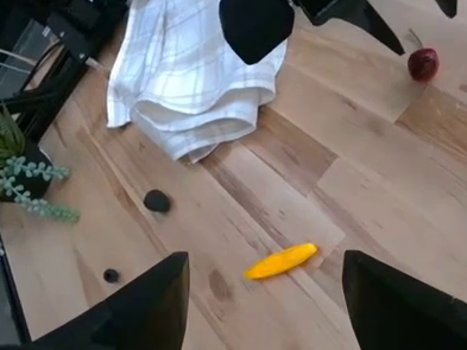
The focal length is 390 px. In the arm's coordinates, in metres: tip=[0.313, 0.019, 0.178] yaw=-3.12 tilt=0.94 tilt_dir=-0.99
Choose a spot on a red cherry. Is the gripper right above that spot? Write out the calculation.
Red cherry: at (423, 58)
Spot straight below the gripper: (423, 318)
Offset right in the image ≈ 0.037 m
Offset up in the image ≈ 0.177 m
Image right, in the arm's axes = (cos(yaw), sin(yaw)) = (cos(-3.12), sin(-3.12)) = (-1.000, -0.022)
Image up, in the arm's axes = (-sin(yaw), cos(yaw)) = (0.022, -1.000)
Move = offset right × image right + offset up × image up = 0.037 × (-1.000, -0.022) + 0.177 × (0.022, -1.000) = (-0.033, -0.178) m
Goal = tip + move = (0.313, 0.019) + (-0.033, -0.178) = (0.280, -0.159) m
Distance to move = √((-0.033)² + (-0.178)²) = 0.181 m
Lined up (within 0.02 m)? 0.181 ≥ 0.02, so no
